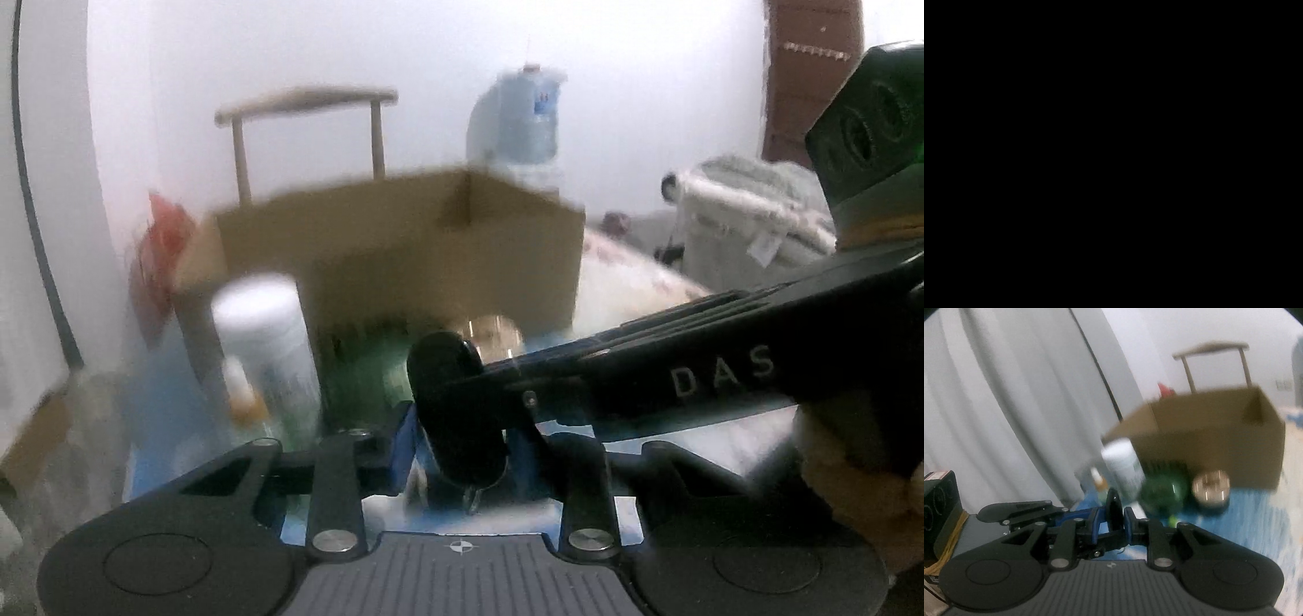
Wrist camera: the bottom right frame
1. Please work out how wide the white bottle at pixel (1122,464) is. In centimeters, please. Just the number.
5.2
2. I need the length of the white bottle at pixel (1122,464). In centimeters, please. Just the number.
11.0
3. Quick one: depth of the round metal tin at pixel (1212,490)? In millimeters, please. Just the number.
214
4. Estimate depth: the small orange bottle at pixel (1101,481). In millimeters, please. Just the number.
280
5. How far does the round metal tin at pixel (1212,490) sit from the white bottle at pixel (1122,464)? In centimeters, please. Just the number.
13.9
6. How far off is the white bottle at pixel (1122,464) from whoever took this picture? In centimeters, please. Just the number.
27.6
